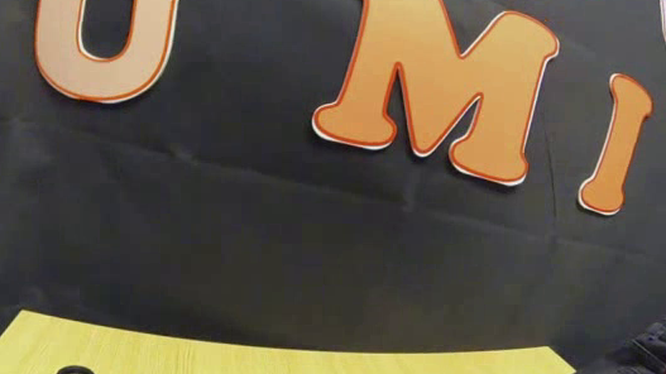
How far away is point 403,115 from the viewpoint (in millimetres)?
547

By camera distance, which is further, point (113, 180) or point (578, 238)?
point (578, 238)

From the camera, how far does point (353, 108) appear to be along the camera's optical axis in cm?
52.0

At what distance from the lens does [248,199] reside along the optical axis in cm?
53.0

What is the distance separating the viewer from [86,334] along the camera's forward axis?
0.506 m

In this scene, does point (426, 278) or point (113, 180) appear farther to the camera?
point (426, 278)

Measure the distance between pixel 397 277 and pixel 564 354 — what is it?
47.5 centimetres

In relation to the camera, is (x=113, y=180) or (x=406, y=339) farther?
(x=406, y=339)

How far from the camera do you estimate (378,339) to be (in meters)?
0.685

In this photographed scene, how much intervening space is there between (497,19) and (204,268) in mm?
613

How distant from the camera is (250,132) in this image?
1.652 feet

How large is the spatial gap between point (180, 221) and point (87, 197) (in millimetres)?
139

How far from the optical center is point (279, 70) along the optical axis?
488 mm

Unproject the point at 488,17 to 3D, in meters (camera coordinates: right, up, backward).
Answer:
(0.247, 0.289, -0.532)

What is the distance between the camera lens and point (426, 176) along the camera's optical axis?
0.585m

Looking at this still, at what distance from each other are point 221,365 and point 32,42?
616mm

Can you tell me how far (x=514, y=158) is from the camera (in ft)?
2.012

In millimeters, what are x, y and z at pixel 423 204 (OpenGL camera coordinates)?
(138, -27, -601)

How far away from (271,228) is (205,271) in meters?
0.122

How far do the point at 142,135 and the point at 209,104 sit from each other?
9.9cm

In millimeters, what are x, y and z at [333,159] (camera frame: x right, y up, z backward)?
(1, 41, -540)
